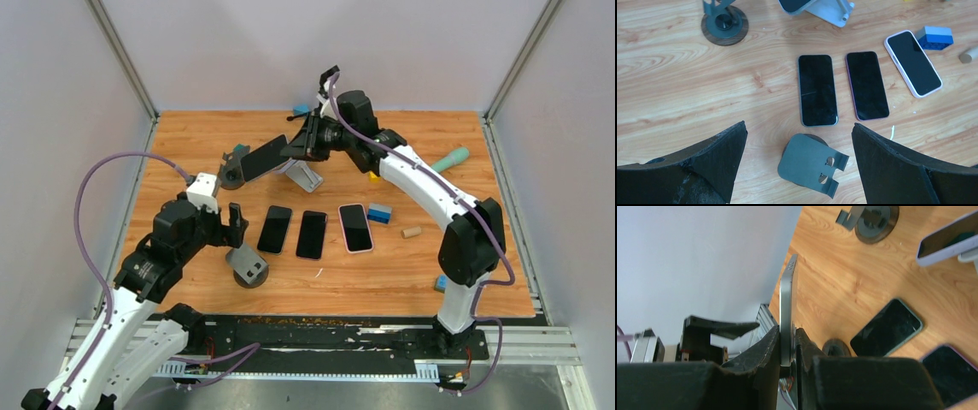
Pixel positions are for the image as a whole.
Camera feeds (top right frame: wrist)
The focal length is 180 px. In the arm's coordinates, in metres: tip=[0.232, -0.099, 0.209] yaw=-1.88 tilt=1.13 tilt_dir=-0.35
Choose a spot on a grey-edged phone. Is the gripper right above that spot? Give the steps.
Grey-edged phone: at (817, 89)
Spot straight below the gripper: (792, 135)
Offset right in the image ≈ 0.052 m
Offset up in the image ≈ 0.097 m
Image right, in the arm's axes = (cos(yaw), sin(yaw)) = (cos(-1.88), sin(-1.88)) = (-0.304, -0.953)
Image up, in the arm's axes = (-sin(yaw), cos(yaw)) = (0.953, -0.304)
Move = offset right · image right + offset up · image up = 0.052 · (-0.304, -0.953) + 0.097 · (0.953, -0.304) = (0.077, -0.079) m
New position = tip + move = (0.232, -0.099) + (0.077, -0.079) = (0.309, -0.178) m
Distance to move = √(0.077² + (-0.079)²) = 0.110 m
Lined up (within 0.02 m)? 0.110 ≥ 0.02, so no
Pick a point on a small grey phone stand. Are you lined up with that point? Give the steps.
Small grey phone stand: at (808, 163)
Spot straight below the gripper: (792, 135)
Offset right in the image ≈ 0.026 m
Offset up in the image ≈ -0.040 m
Image right, in the arm's axes = (cos(yaw), sin(yaw)) = (cos(-1.88), sin(-1.88)) = (-0.304, -0.953)
Image up, in the arm's axes = (-sin(yaw), cos(yaw)) = (0.953, -0.304)
Move = offset right · image right + offset up · image up = 0.026 · (-0.304, -0.953) + (-0.040) · (0.953, -0.304) = (-0.046, -0.013) m
New position = tip + move = (0.232, -0.099) + (-0.046, -0.013) = (0.186, -0.112) m
Distance to move = √((-0.046)² + (-0.013)²) = 0.048 m
Lined up (within 0.02 m)? 0.048 ≥ 0.02, so no
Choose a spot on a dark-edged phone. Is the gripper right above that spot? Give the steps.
Dark-edged phone: at (867, 85)
Spot straight below the gripper: (792, 135)
Offset right in the image ≈ 0.158 m
Offset up in the image ≈ 0.110 m
Image right, in the arm's axes = (cos(yaw), sin(yaw)) = (cos(-1.88), sin(-1.88)) = (-0.304, -0.953)
Image up, in the arm's axes = (-sin(yaw), cos(yaw)) = (0.953, -0.304)
Move = offset right · image right + offset up · image up = 0.158 · (-0.304, -0.953) + 0.110 · (0.953, -0.304) = (0.057, -0.184) m
New position = tip + move = (0.232, -0.099) + (0.057, -0.184) = (0.289, -0.283) m
Distance to move = √(0.057² + (-0.184)²) = 0.193 m
Lined up (within 0.02 m)? 0.193 ≥ 0.02, so no
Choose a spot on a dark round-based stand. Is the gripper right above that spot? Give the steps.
Dark round-based stand: at (723, 23)
Spot straight below the gripper: (792, 135)
Offset right in the image ≈ -0.138 m
Offset up in the image ≈ 0.224 m
Image right, in the arm's axes = (cos(yaw), sin(yaw)) = (cos(-1.88), sin(-1.88)) = (-0.304, -0.953)
Image up, in the arm's axes = (-sin(yaw), cos(yaw)) = (0.953, -0.304)
Move = offset right · image right + offset up · image up = -0.138 · (-0.304, -0.953) + 0.224 · (0.953, -0.304) = (0.255, 0.063) m
New position = tip + move = (0.232, -0.099) + (0.255, 0.063) = (0.487, -0.036) m
Distance to move = √(0.255² + 0.063²) = 0.263 m
Lined up (within 0.02 m)? 0.263 ≥ 0.02, so no
